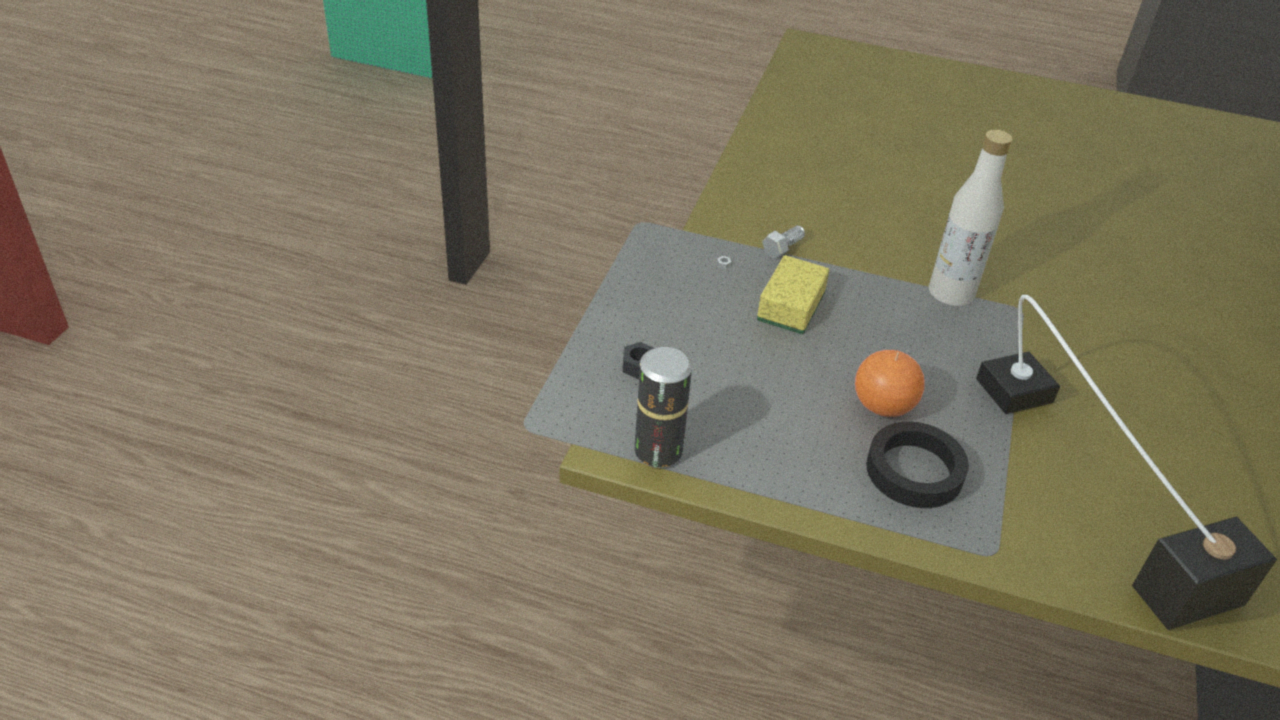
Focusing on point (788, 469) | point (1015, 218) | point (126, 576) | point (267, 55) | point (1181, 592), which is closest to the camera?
point (1181, 592)

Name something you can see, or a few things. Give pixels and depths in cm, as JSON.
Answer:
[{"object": "sponge", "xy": [793, 294], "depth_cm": 138.6}, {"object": "bottle", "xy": [971, 226], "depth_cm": 137.0}]

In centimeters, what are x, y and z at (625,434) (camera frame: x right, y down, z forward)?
(-1.6, 8.2, 125.1)

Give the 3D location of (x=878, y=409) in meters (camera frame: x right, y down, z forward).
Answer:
(0.267, 0.055, 1.264)

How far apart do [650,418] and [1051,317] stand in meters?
0.60

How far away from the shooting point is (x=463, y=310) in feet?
8.96

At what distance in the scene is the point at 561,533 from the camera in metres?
2.24

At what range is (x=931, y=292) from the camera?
146.5 cm

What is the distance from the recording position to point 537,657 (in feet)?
6.66

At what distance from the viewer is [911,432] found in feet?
4.09

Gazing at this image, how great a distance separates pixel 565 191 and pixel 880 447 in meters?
2.04

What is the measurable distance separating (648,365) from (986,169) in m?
0.50

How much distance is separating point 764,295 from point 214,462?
4.698 ft

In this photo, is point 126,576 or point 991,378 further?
point 126,576

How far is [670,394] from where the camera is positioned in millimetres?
1139

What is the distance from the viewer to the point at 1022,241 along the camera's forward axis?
61.62 inches

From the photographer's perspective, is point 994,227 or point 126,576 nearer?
point 994,227

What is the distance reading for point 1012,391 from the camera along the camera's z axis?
1.29 metres
